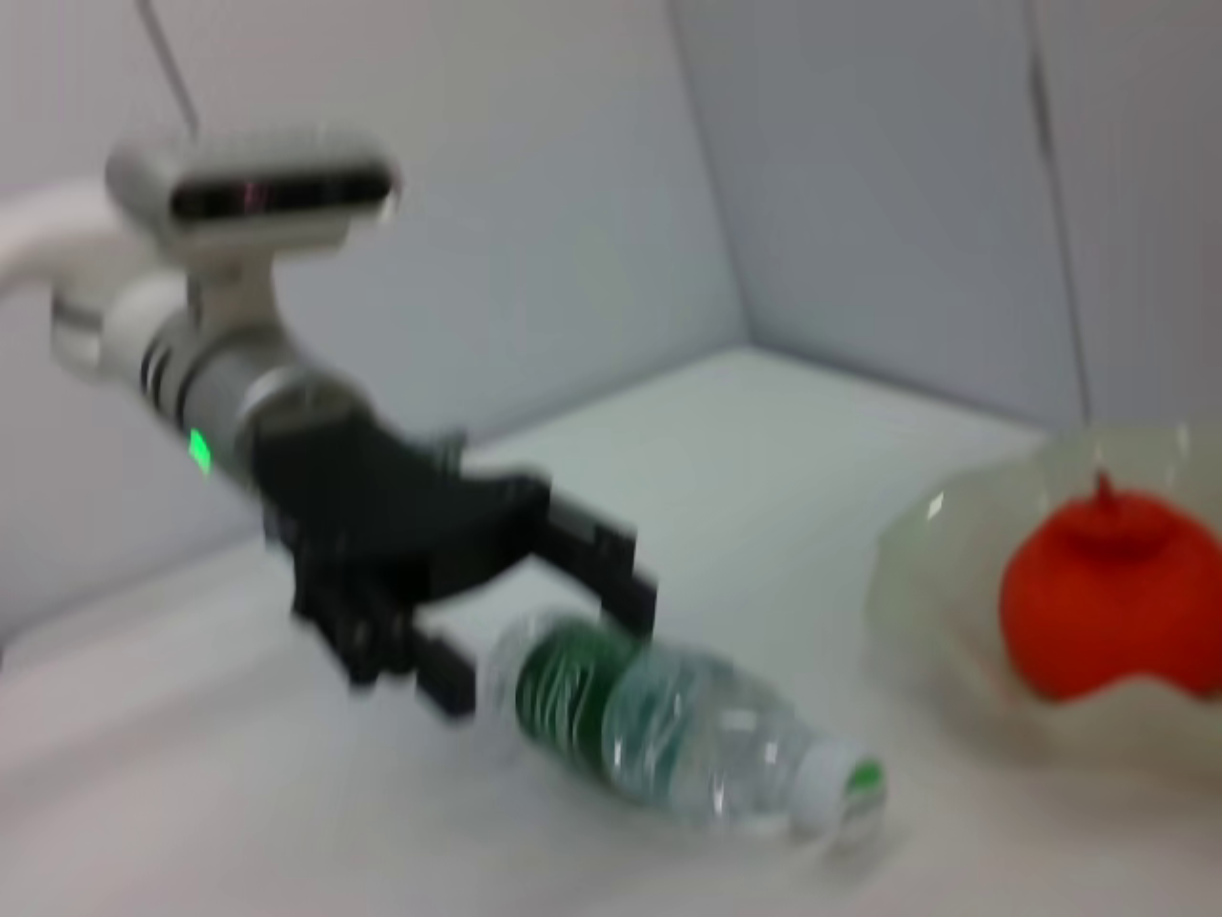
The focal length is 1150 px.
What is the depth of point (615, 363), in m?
0.968
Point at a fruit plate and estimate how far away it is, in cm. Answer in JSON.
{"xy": [944, 554], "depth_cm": 49.4}
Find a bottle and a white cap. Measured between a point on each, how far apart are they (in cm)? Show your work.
Bottle: pixel (690, 736), depth ≈ 40.7 cm
White cap: pixel (837, 797), depth ≈ 37.2 cm
Offset across the image ≈ 4.6 cm
Depth offset = 40.7 - 37.2 = 3.5 cm
Straight-line distance = √(offset across the image² + depth offset²) = √(4.6² + 3.5²) = 5.8 cm
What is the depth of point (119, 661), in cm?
71.6
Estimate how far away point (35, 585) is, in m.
0.829
